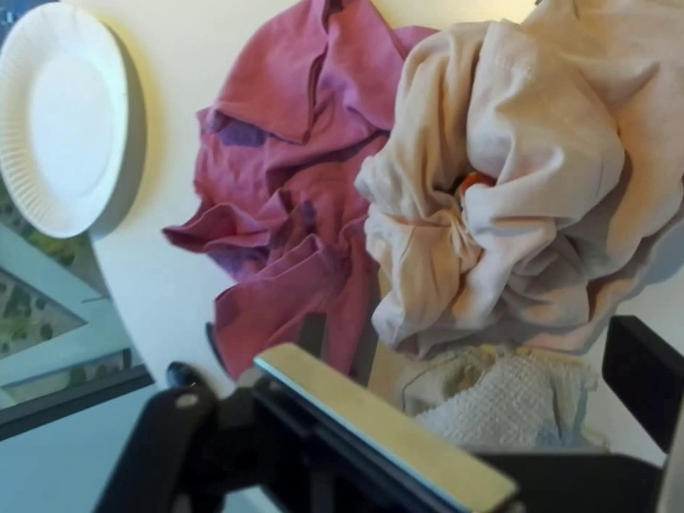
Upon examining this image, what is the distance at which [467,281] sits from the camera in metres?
0.294

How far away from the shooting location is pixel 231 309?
37.7cm

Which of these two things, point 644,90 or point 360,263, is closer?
point 644,90

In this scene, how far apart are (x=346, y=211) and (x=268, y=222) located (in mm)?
56

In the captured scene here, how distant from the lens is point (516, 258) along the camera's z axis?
0.801ft

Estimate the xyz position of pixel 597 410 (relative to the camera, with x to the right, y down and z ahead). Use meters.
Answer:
(0.157, 0.095, 0.314)

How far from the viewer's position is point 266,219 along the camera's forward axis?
1.241ft

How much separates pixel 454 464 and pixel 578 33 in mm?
247

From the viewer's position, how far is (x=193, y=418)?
97 millimetres

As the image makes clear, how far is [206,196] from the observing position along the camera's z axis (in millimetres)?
452

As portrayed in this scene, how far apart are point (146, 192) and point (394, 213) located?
0.973 feet

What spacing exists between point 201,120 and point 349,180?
0.147m

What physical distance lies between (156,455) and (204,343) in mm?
413

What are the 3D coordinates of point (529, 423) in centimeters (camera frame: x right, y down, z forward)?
(10.8, 9.7, 29.6)

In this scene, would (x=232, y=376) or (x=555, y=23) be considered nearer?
(x=555, y=23)

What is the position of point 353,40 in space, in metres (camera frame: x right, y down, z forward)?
(0.008, -0.148, 0.360)

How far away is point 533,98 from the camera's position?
0.237 meters

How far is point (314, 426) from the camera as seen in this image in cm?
9.5

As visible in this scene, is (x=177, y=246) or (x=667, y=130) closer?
(x=667, y=130)

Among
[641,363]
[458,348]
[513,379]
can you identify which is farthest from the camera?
[458,348]

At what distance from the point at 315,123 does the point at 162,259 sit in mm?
217

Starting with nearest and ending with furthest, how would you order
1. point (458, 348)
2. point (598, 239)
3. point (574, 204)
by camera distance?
point (574, 204) → point (598, 239) → point (458, 348)

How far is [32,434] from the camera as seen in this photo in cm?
130.5
